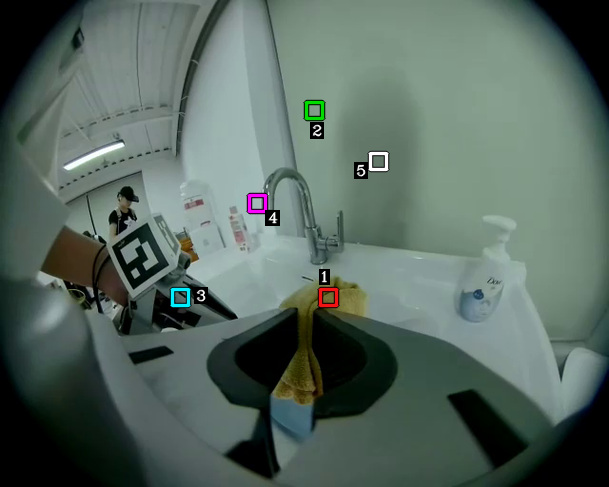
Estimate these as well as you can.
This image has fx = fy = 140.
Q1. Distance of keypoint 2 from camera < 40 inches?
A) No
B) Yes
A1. B) Yes

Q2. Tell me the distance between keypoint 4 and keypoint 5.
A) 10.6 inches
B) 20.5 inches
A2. B) 20.5 inches

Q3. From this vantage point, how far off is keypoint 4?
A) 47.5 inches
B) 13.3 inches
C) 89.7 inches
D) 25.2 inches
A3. D) 25.2 inches

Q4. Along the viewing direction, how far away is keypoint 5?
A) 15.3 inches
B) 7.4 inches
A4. A) 15.3 inches

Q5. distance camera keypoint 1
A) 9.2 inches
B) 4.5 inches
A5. B) 4.5 inches

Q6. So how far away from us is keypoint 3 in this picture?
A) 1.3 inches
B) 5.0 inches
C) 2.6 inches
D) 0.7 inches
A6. B) 5.0 inches

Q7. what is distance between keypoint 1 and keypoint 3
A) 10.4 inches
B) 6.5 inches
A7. B) 6.5 inches

